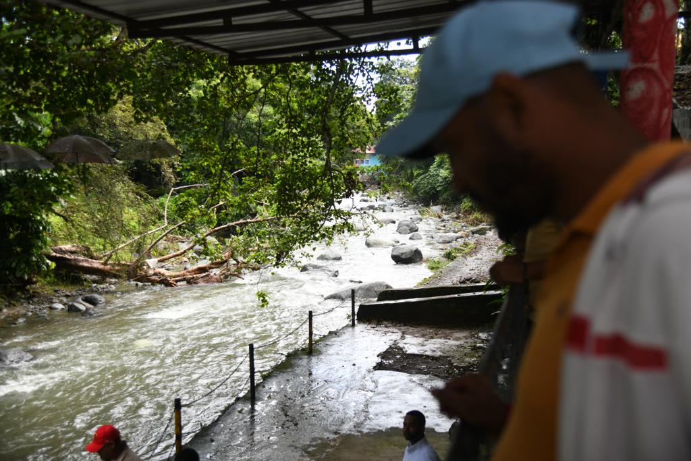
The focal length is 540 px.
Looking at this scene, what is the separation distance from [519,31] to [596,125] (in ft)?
0.61

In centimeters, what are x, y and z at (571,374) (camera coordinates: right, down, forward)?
(29, 18, 68)

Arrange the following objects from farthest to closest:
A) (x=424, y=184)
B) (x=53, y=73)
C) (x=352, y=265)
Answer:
(x=424, y=184) → (x=352, y=265) → (x=53, y=73)

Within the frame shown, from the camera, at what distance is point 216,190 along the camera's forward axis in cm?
936

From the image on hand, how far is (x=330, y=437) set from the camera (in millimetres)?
6832

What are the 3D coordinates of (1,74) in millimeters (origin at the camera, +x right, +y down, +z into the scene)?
(-2570, -1165, 4008)

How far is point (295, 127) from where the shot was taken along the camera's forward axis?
30.8ft

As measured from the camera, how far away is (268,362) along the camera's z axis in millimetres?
10742

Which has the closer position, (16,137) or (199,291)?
(16,137)

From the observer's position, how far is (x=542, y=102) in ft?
2.73

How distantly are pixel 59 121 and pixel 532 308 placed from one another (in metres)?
7.41

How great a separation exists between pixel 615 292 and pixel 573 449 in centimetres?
21

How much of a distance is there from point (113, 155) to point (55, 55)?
12069mm

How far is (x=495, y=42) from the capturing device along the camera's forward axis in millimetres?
827

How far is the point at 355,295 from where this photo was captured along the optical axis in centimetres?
1603

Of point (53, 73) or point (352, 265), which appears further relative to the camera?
point (352, 265)

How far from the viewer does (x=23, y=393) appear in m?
9.73

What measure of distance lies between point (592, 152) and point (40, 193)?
31.5 feet

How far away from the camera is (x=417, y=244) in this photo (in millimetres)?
26047

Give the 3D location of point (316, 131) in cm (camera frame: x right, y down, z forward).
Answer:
(-50, -172, 930)

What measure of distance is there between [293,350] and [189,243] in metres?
12.8

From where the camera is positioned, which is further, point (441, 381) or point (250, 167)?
point (250, 167)

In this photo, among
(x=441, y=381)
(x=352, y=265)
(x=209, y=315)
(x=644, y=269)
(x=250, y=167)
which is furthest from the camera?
(x=352, y=265)
